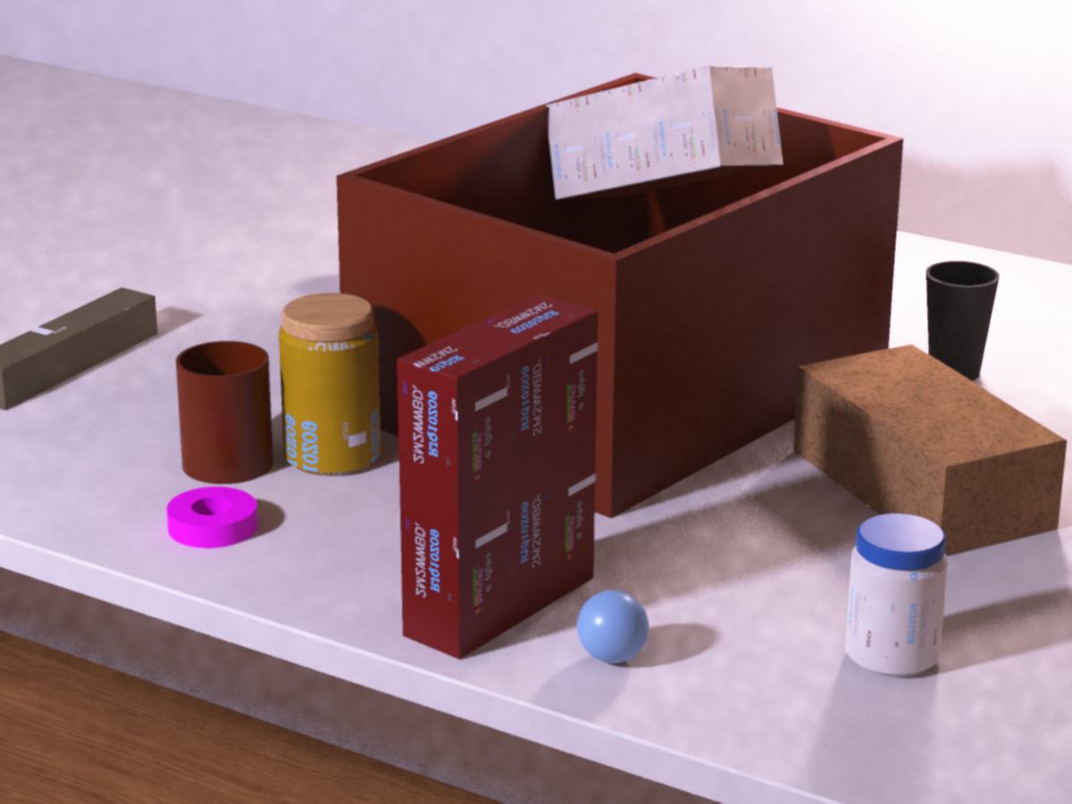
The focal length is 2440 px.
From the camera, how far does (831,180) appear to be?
6.758 feet

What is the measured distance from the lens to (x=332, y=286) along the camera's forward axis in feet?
7.881

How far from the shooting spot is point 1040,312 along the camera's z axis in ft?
7.709

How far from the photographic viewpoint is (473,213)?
1.951 m

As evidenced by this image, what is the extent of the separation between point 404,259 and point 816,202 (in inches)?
13.79

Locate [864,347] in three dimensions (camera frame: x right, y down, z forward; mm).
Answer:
(293, -49, 2179)

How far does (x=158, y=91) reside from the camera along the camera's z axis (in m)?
2.992

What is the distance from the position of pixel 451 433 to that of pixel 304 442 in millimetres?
355

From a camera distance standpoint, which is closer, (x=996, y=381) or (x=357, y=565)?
(x=357, y=565)

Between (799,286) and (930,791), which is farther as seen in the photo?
(799,286)

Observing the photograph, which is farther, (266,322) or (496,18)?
(496,18)

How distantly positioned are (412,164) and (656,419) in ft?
1.063

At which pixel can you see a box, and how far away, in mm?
(74, 343), 2187 mm

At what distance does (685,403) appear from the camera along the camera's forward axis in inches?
78.05

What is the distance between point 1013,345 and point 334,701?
1.279 meters

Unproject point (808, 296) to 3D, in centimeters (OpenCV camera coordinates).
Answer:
(23.3, -9.0, 208.3)

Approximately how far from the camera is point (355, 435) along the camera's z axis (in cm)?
199.9

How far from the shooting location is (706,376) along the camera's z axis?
1.995 m
